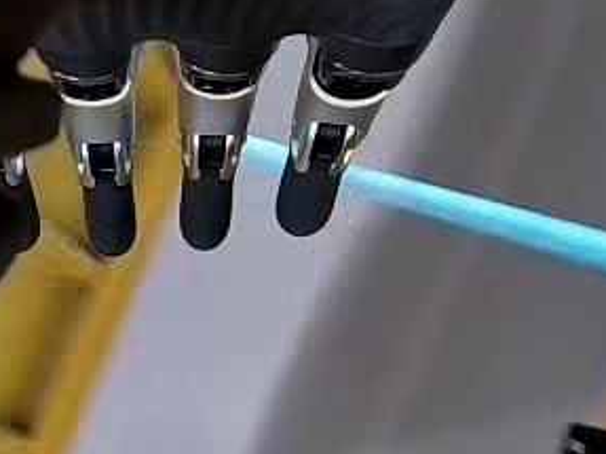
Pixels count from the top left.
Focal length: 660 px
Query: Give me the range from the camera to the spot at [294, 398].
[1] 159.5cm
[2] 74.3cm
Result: 2
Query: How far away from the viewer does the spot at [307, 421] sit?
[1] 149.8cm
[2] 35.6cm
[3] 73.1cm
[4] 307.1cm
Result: 3
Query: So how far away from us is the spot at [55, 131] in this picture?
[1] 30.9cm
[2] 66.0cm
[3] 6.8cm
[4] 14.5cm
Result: 3
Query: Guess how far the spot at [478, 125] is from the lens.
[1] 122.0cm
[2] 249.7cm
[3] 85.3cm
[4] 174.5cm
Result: 3
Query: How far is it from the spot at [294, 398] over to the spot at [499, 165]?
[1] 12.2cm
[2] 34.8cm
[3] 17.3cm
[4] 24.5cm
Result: 2
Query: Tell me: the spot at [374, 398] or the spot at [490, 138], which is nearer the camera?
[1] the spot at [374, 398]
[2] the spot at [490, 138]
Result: 1
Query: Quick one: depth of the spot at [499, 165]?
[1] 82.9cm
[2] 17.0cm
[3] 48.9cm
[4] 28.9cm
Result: 1
